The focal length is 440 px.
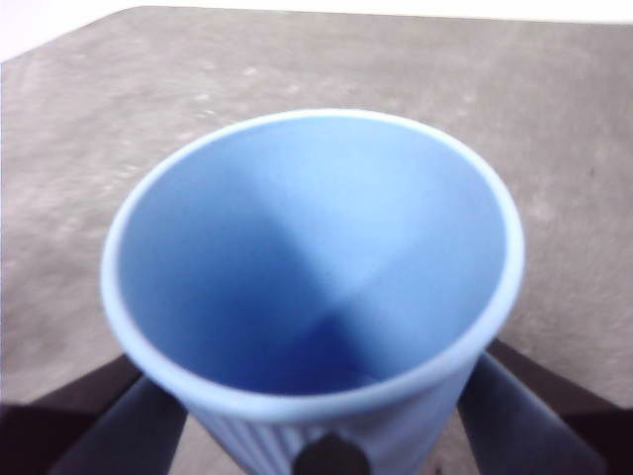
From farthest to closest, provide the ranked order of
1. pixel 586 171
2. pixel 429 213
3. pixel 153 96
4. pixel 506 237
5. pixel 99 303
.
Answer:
1. pixel 153 96
2. pixel 586 171
3. pixel 99 303
4. pixel 429 213
5. pixel 506 237

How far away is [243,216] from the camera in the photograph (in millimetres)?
120

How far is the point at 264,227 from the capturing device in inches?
4.93

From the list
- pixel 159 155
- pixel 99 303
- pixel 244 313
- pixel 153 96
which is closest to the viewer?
pixel 244 313

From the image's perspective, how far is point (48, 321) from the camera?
0.906 feet

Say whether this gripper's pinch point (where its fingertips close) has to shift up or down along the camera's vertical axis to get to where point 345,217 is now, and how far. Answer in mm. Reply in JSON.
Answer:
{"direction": "up", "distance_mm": 31}

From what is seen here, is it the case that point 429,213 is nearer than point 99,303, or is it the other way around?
point 429,213

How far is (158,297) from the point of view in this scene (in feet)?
0.313

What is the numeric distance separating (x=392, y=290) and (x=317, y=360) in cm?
4.1

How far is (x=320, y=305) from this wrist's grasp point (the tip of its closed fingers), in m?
0.012

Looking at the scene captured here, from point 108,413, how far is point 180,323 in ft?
0.075

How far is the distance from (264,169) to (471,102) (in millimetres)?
337

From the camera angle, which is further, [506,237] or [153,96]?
[153,96]

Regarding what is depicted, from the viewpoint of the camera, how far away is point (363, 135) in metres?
0.112

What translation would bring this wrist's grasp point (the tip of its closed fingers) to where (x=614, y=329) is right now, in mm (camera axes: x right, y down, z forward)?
(146, 21, 92)

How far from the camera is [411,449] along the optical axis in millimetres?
87

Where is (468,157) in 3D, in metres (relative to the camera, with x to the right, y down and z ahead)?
(0.030, -0.016, 0.093)

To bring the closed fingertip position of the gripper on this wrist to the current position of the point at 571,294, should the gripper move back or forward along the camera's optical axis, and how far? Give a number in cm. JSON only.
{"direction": "forward", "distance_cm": 11.0}

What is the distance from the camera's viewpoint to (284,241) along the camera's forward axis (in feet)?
0.429

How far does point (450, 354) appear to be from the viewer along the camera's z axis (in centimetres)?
6.5

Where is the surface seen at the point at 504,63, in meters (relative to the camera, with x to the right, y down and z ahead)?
(0.179, -0.172, 0.446)

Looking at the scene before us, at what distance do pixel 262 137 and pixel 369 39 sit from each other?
0.482 m

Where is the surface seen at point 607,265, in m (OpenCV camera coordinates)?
(0.160, 0.017, 0.254)

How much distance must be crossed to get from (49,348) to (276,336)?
188 millimetres

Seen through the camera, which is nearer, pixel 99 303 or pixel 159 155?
pixel 99 303

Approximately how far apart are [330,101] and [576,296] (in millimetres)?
287

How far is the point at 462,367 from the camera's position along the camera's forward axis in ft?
0.217
